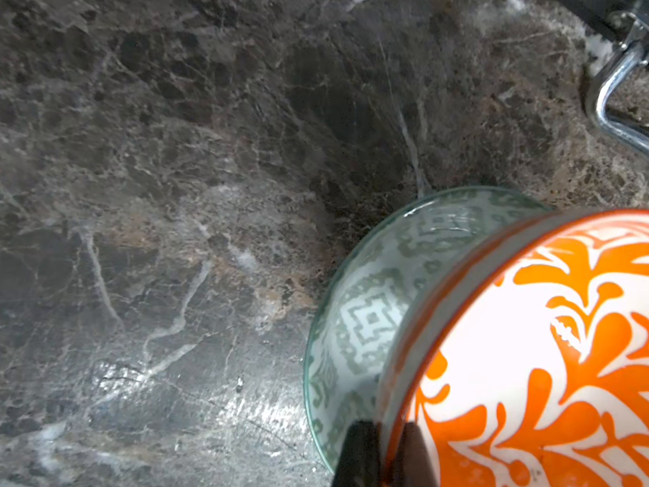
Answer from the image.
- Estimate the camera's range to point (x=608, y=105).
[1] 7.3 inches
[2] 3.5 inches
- 1
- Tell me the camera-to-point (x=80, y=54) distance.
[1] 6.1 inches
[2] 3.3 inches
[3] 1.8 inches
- 1
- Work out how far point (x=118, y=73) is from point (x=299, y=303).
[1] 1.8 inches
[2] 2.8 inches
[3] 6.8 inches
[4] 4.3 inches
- 4
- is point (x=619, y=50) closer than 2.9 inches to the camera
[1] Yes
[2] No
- 2
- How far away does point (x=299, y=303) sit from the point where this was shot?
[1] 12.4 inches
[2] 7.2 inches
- 2
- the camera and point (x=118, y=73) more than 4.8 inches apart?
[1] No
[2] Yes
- 2
